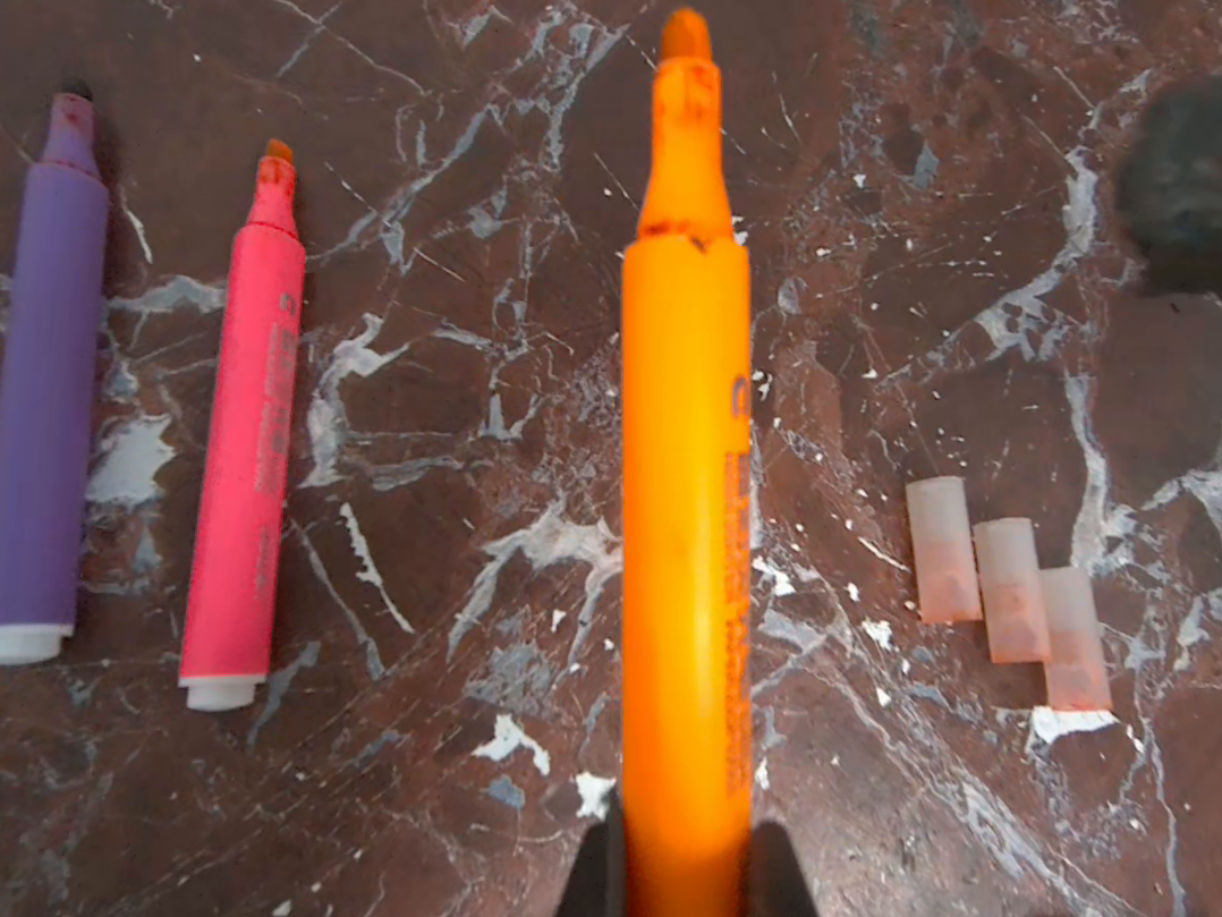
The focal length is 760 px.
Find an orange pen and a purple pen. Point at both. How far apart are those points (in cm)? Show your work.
Orange pen: pixel (685, 273), depth ~ 8.4 cm
Purple pen: pixel (50, 363), depth ~ 15.8 cm
Difference in the image plane ~ 13.3 cm
Depth difference = 15.8 - 8.4 = 7.4 cm
Total distance = sqrt(difference in the image plane**2 + depth difference**2) = sqrt(13.3**2 + 7.4**2) = 15.2 cm
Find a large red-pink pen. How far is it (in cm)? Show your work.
Position in the image: (254, 391)
Opposite edges: (219, 710), (285, 145)
Apparent span = sqrt((285 - 219)**2 + (710 - 145)**2) = 569 px
Real span ~ 12.2 cm
Depth = focal length * real span / apparent span = 760 * 12.2 / 569 = 16.3 cm
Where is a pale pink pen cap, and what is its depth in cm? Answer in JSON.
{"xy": [949, 599], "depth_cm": 20.3}
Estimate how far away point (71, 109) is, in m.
0.174
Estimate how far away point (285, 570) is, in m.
0.171
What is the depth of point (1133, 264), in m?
0.265
